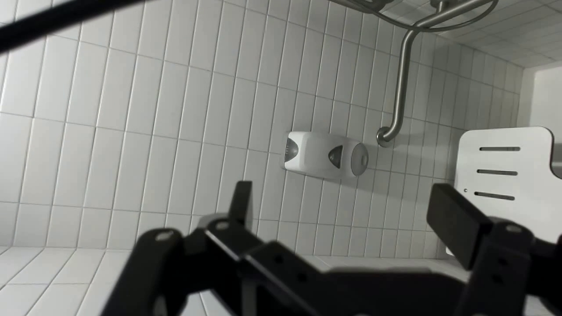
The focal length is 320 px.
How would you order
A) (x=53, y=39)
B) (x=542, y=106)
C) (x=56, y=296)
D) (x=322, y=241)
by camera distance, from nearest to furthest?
(x=56, y=296)
(x=53, y=39)
(x=322, y=241)
(x=542, y=106)

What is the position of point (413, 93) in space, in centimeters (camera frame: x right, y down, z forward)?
(57.4, -28.0, 139.5)

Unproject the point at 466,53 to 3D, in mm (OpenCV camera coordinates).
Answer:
(873, -494, 1516)

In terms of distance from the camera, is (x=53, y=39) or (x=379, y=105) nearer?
(x=53, y=39)

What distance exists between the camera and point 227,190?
41.66 inches

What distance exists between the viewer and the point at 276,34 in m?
1.102

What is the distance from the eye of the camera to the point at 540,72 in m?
1.659

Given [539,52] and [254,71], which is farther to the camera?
[539,52]

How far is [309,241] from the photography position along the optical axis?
1184 mm

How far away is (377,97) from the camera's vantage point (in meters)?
1.310

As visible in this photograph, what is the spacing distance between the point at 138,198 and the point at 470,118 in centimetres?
147.9

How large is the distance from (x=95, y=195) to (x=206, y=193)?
1.020ft

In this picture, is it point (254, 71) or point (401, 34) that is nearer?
point (254, 71)

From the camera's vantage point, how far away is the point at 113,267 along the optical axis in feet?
2.625

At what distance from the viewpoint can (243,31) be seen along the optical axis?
1.052m

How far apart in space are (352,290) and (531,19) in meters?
1.548

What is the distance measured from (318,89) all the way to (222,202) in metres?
0.534

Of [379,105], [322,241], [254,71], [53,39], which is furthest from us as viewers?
[379,105]

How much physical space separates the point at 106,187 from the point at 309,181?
65.8 centimetres

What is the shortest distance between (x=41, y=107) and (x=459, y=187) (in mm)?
1575

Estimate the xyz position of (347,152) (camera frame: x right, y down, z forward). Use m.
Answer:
(0.235, -0.018, 1.134)

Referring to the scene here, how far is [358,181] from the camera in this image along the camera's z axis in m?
1.280

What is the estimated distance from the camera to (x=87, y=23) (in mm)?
893
